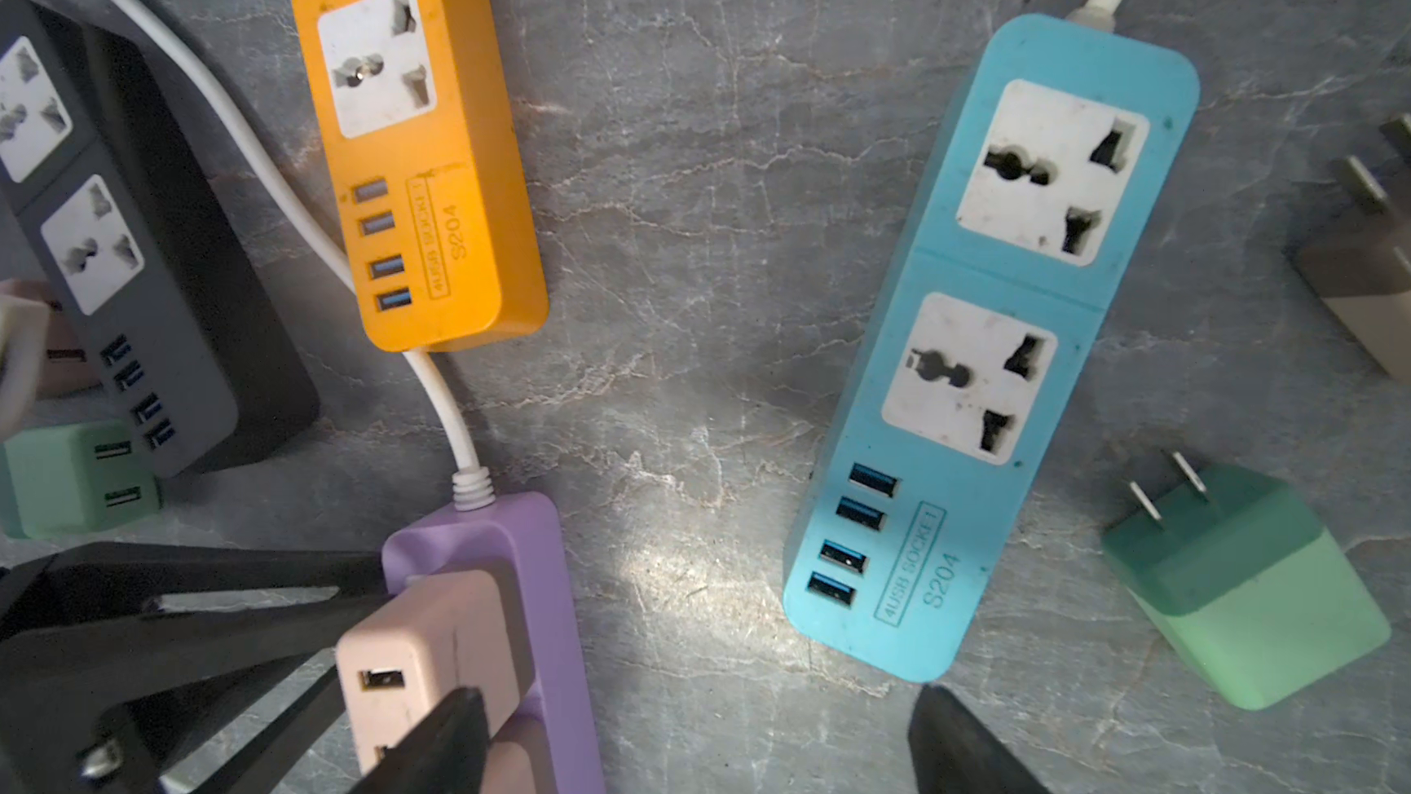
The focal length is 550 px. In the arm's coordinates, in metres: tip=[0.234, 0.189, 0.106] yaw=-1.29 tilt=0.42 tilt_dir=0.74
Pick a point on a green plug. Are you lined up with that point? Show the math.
Green plug: pixel (1251, 588)
Where the gripper would land: (743, 537)
Offset right in the image ≈ 0.130 m
Offset up in the image ≈ 0.003 m
Image right, in the arm's axes = (cos(yaw), sin(yaw)) = (cos(-1.29), sin(-1.29)) = (0.277, -0.961)
Image up, in the arm's axes = (-sin(yaw), cos(yaw)) = (0.961, 0.277)
Move = offset right × image right + offset up × image up = 0.130 × (0.277, -0.961) + 0.003 × (0.961, 0.277) = (0.039, -0.124) m
Target = tip + move = (0.234, 0.189) + (0.039, -0.124) = (0.273, 0.065) m
Distance to move = √(0.039² + (-0.124)²) = 0.130 m
Lined up (within 0.02 m)? 0.130 ≥ 0.02, so no
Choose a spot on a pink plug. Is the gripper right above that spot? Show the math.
Pink plug: pixel (421, 646)
Where the gripper would land: (743, 537)
Offset right in the image ≈ -0.068 m
Offset up in the image ≈ -0.006 m
Image right, in the arm's axes = (cos(yaw), sin(yaw)) = (cos(-1.29), sin(-1.29)) = (0.277, -0.961)
Image up, in the arm's axes = (-sin(yaw), cos(yaw)) = (0.961, 0.277)
Move = offset right × image right + offset up × image up = -0.068 × (0.277, -0.961) + (-0.006) × (0.961, 0.277) = (-0.025, 0.064) m
Target = tip + move = (0.234, 0.189) + (-0.025, 0.064) = (0.209, 0.253) m
Distance to move = √((-0.025)² + 0.064²) = 0.069 m
Lined up (within 0.02 m)? 0.069 ≥ 0.02, so no
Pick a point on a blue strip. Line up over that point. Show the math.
Blue strip: pixel (998, 341)
Where the gripper would land: (743, 537)
Offset right in the image ≈ 0.068 m
Offset up in the image ≈ 0.062 m
Image right, in the arm's axes = (cos(yaw), sin(yaw)) = (cos(-1.29), sin(-1.29)) = (0.277, -0.961)
Image up, in the arm's axes = (-sin(yaw), cos(yaw)) = (0.961, 0.277)
Move = offset right × image right + offset up × image up = 0.068 × (0.277, -0.961) + 0.062 × (0.961, 0.277) = (0.078, -0.048) m
Target = tip + move = (0.234, 0.189) + (0.078, -0.048) = (0.312, 0.141) m
Distance to move = √(0.078² + (-0.048)²) = 0.092 m
Lined up before moving (within 0.02 m)? 0.092 ≥ 0.02, so no
